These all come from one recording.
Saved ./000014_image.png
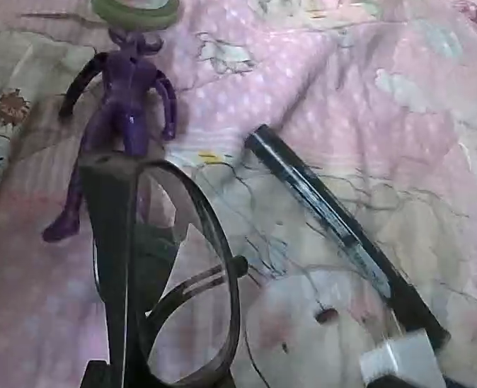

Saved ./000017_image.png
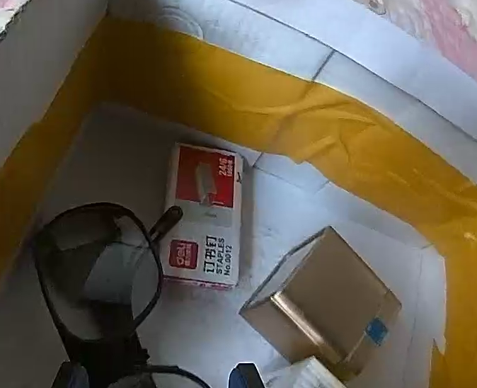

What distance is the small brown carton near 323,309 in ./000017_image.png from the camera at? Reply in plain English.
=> Approximately 0.173 m.
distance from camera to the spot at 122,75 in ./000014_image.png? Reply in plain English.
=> It's about 0.179 m away.
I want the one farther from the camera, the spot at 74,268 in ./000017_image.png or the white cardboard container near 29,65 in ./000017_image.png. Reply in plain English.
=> the spot at 74,268 in ./000017_image.png
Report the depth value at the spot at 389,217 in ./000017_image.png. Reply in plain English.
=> Maybe 0.244 m.
